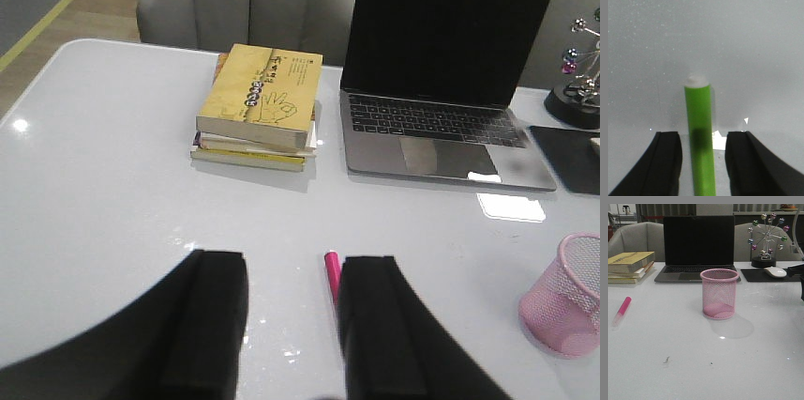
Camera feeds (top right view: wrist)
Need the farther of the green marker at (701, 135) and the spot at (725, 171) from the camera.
Between the green marker at (701, 135) and the spot at (725, 171), the one lying at greater depth is the spot at (725, 171).

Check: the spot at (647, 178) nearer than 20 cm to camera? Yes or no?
yes

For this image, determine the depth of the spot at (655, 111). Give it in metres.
The distance between the lens and the spot at (655, 111) is 0.135 m.

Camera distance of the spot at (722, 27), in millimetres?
From where the picture was taken, the spot at (722, 27) is about 124 mm away.

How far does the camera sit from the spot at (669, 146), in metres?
The spot at (669, 146) sits 0.098 m from the camera.

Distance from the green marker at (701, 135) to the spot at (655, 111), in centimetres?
The vector from the spot at (655, 111) to the green marker at (701, 135) has a length of 3.5 cm.

